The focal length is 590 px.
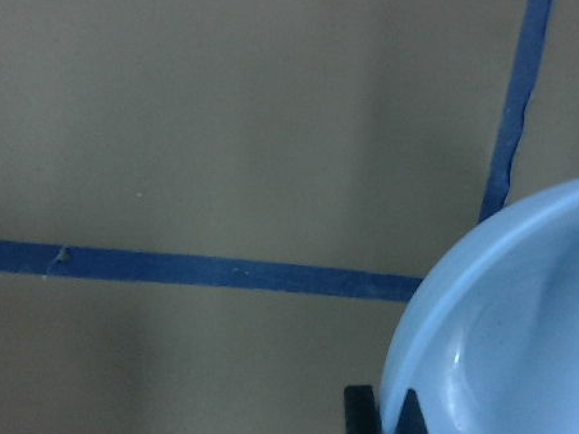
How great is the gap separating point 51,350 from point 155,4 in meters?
0.113

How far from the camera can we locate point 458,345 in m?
0.174

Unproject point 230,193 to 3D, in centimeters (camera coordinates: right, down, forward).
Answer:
(-1.9, -0.8, 19.3)

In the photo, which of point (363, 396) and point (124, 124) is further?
point (124, 124)

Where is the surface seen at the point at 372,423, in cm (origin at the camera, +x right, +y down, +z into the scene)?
(2.0, 4.9, 13.8)

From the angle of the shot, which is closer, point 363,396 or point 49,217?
point 363,396

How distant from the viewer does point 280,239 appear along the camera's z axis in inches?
7.83

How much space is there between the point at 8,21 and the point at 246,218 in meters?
0.088

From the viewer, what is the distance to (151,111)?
18.4 cm

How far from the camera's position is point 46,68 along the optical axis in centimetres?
17.7

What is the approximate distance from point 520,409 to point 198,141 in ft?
0.425

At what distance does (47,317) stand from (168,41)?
3.70 inches

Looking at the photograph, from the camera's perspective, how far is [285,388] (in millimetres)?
210

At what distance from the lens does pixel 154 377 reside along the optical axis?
201 mm

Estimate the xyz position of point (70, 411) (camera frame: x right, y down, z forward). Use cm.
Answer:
(-7.2, 6.5, 19.9)

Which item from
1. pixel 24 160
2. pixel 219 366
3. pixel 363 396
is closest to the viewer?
pixel 363 396

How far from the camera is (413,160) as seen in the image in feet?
0.660

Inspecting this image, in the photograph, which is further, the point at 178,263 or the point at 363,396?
the point at 178,263

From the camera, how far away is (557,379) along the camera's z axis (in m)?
0.174

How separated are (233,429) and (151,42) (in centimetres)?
13.3

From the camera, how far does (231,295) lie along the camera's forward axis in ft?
0.656

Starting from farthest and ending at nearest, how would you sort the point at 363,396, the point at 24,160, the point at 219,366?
1. the point at 219,366
2. the point at 24,160
3. the point at 363,396
